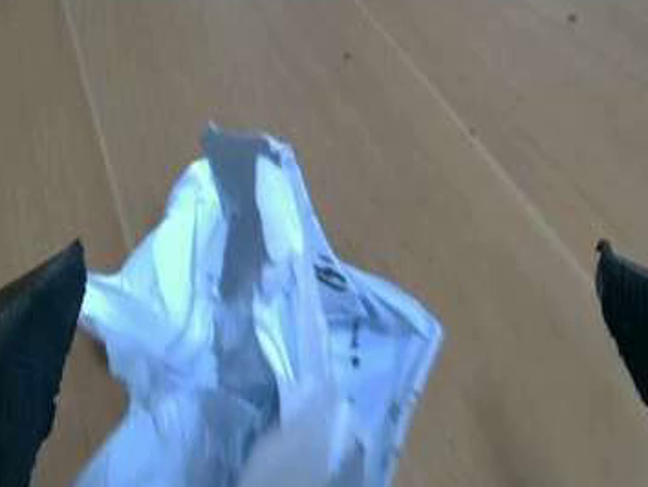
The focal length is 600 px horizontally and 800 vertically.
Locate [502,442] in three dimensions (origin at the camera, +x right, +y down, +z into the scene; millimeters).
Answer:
(58, 49, 197)

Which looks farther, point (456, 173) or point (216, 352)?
point (456, 173)

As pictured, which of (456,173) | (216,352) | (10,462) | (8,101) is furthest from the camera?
(8,101)

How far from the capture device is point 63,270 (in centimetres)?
10.6

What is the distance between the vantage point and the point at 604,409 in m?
0.202

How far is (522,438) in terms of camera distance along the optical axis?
198 mm

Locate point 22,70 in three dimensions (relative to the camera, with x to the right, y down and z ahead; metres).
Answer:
(-0.173, -0.075, 0.327)

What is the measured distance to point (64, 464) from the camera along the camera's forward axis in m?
0.198

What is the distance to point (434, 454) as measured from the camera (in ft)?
0.643

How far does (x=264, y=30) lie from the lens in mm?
329

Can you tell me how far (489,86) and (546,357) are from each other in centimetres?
11.5

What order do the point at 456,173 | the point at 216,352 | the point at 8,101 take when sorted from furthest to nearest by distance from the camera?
the point at 8,101 > the point at 456,173 > the point at 216,352

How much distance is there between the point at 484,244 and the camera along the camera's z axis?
240mm

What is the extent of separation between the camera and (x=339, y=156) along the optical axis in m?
0.272

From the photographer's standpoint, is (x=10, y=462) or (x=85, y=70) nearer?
(x=10, y=462)

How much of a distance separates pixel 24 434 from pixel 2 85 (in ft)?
0.927

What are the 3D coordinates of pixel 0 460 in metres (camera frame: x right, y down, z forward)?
(-0.047, 0.024, 0.082)

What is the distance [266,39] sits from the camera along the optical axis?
0.325 meters

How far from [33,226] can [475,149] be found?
201 mm

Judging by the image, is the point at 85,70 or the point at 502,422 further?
the point at 85,70

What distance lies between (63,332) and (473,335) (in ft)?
0.501

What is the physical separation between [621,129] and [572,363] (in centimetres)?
9.9

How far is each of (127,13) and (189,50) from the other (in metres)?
0.056
